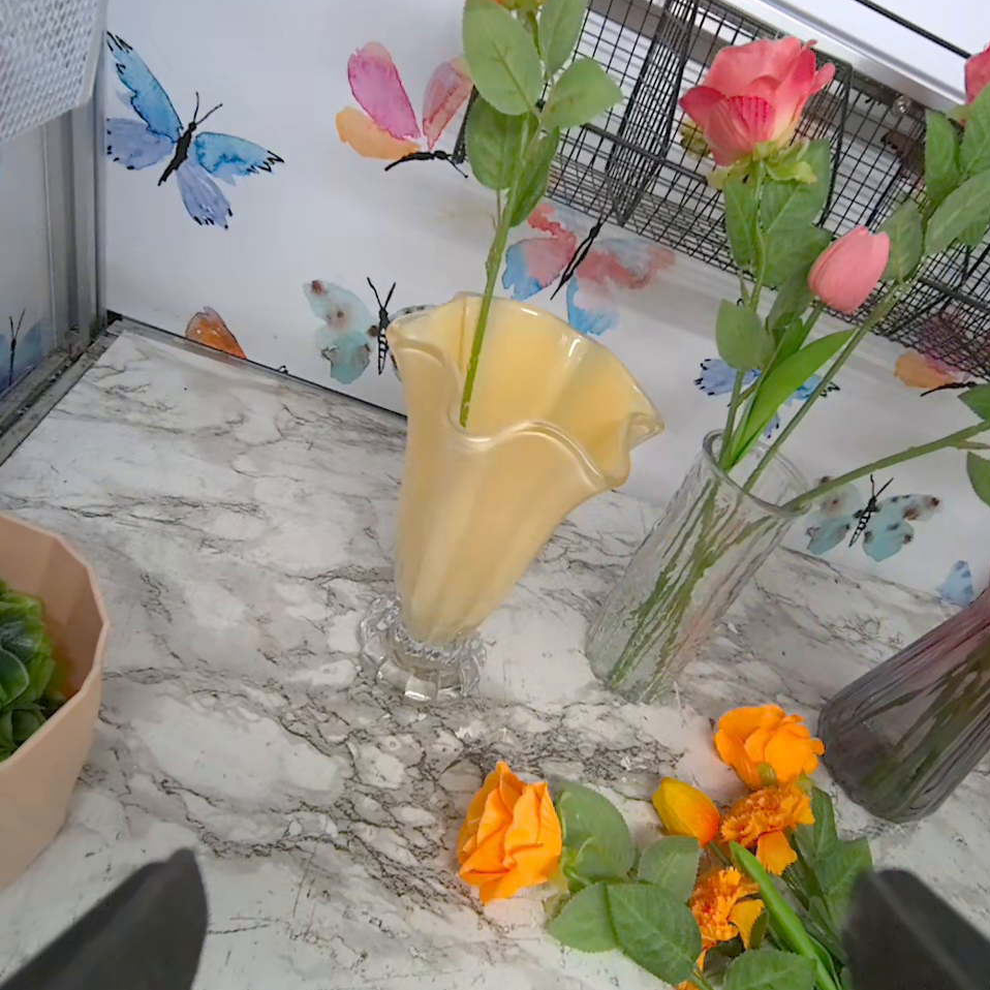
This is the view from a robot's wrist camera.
- Suppose the picture is drawn on a screen starting at its bottom row. Which shows up first, the pink rose at pixel (764, 76) or the yellow ruffled vase?
= the yellow ruffled vase
- Which side of the pink rose at pixel (764, 76), left or right from the camera's view, can a gripper come in from sideways with no risk of bumping the yellow ruffled vase?
= right
- If the robot collected items in top-down order as shown in the photo, which of the orange rose at pixel (508, 843) or the yellow ruffled vase would be collected earlier?
= the yellow ruffled vase
- If the arm adds an item to the left end of the row formed by the pink rose at pixel (764, 76) and the yellow ruffled vase, which one does it go next to, the pink rose at pixel (764, 76) or the yellow ruffled vase?
= the yellow ruffled vase
